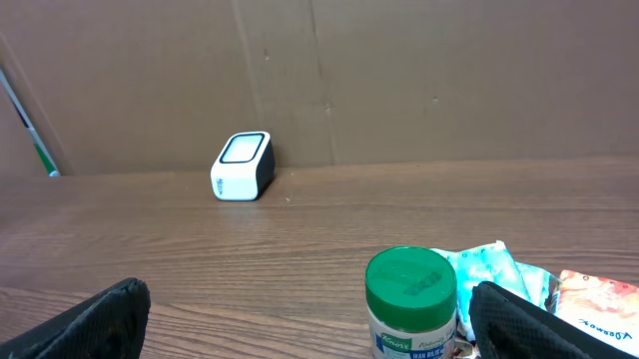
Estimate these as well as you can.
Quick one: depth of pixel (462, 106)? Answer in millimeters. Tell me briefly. Estimated at 539 mm.
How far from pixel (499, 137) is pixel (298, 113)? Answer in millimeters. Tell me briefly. Somewhere around 359 mm.
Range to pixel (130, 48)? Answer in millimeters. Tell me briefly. 669 mm from the camera.
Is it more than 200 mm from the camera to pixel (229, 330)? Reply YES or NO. YES
